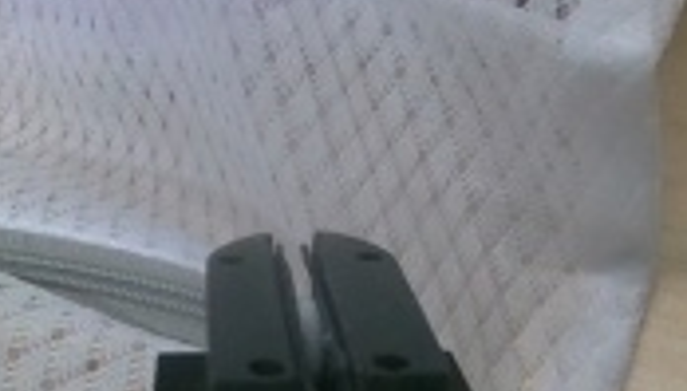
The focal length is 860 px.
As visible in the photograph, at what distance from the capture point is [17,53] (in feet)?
0.678

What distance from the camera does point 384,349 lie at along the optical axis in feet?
0.258

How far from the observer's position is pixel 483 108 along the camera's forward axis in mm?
153

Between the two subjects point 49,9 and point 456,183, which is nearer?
point 456,183

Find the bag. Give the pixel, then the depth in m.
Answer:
(215, 37), 0.175 m

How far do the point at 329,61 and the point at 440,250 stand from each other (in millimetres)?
44

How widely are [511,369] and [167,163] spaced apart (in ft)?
0.276

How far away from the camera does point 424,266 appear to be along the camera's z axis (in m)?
0.143

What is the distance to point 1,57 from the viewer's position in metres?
0.209

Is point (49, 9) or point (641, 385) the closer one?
point (641, 385)

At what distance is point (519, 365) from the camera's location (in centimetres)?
12.9

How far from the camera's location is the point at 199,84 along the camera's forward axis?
0.580ft

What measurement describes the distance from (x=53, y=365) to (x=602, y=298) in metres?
0.089

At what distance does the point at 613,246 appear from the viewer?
0.133 meters

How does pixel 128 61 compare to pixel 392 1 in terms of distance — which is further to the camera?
pixel 128 61

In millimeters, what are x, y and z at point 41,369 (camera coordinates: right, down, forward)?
(-52, 30, 142)

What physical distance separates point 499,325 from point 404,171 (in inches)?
1.30

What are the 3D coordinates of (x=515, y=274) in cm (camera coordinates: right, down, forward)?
(2.5, 1.2, 13.5)
